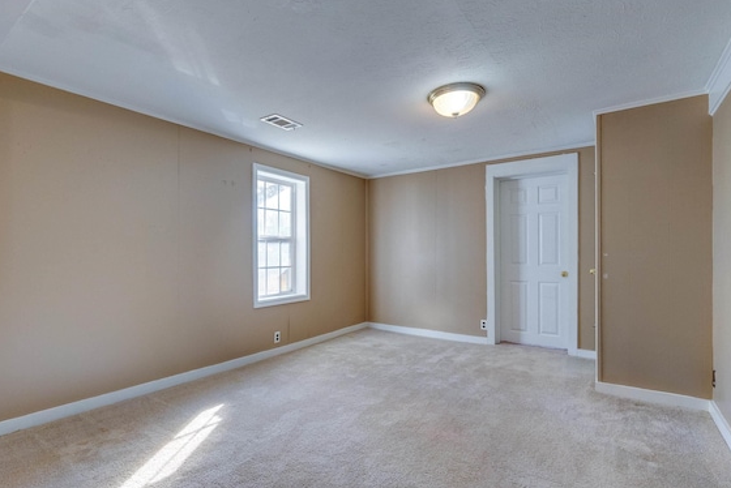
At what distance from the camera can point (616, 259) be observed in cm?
309

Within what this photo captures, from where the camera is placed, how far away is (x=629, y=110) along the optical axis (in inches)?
121

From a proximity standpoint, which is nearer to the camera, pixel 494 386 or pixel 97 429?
pixel 97 429

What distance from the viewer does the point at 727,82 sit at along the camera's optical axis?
2.34 metres

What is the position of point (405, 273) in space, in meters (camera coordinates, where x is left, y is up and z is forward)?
(-0.59, -0.44, 5.53)

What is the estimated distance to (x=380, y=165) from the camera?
5.16 meters

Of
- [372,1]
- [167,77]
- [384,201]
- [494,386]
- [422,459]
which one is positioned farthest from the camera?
[384,201]

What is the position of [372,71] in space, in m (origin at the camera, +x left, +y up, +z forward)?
(-0.05, 1.14, 2.47)

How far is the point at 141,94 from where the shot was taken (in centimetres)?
284

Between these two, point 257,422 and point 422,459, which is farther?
point 257,422

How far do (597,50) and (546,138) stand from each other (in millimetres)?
1838

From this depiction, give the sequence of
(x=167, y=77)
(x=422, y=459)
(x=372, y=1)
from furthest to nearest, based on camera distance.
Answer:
(x=167, y=77) → (x=422, y=459) → (x=372, y=1)

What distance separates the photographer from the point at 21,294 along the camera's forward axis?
2501 mm

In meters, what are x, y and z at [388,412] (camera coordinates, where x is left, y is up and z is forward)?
(-0.17, -1.26, 2.75)

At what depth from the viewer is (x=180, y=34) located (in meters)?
2.04

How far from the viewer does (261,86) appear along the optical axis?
2.69 metres

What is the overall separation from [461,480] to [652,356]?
2.06 m

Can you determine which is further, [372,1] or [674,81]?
[674,81]

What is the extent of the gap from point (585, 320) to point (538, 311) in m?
0.61

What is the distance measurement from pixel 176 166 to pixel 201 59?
140 centimetres

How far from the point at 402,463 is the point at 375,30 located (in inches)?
94.6

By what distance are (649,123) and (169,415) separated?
171 inches

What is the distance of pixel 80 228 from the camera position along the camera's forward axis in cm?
278
